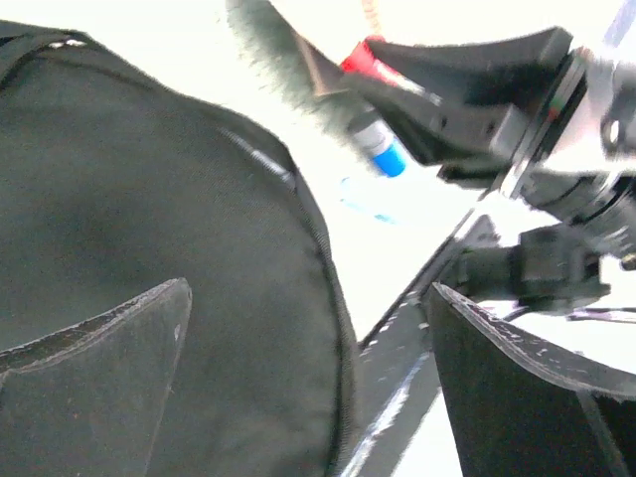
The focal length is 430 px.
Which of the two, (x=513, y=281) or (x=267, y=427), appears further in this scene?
(x=513, y=281)

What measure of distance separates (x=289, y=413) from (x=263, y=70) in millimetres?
259

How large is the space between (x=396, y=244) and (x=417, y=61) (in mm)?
225

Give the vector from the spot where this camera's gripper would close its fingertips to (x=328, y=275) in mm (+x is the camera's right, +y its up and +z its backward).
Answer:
(10, -3, -95)

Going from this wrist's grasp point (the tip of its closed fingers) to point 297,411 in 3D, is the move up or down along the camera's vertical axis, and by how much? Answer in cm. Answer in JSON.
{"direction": "down", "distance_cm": 8.3}

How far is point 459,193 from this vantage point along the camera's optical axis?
537 mm

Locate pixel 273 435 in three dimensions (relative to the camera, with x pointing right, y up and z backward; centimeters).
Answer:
(-2.6, -11.5, -24.9)

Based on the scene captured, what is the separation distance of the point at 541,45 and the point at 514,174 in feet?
0.198

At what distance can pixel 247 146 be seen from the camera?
0.261m

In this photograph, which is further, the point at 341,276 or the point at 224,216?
the point at 341,276

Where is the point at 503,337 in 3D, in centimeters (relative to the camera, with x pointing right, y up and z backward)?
(4.1, -2.2, -9.3)

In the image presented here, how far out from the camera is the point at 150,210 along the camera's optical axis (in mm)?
226

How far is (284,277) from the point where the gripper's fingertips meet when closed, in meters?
0.087

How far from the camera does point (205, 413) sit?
23.6 cm

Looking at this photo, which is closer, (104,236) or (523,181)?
(523,181)

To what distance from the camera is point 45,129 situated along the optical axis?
215 mm

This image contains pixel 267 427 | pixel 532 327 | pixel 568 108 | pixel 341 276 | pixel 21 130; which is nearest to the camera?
pixel 568 108

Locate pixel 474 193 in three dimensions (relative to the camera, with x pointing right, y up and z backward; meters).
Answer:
(0.206, 0.059, -0.562)

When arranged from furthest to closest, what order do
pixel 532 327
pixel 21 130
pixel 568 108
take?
pixel 532 327, pixel 21 130, pixel 568 108

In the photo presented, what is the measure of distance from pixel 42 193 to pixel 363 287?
0.270m

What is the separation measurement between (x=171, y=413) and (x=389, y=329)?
243 mm

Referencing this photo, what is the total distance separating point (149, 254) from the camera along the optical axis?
0.226 meters

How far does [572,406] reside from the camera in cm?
6.1

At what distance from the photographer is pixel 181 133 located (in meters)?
0.238

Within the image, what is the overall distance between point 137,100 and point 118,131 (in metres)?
0.020

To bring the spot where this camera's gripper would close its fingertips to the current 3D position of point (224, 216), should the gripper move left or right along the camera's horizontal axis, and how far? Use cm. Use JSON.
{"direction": "left", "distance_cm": 4.7}

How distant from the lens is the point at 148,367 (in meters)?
0.115
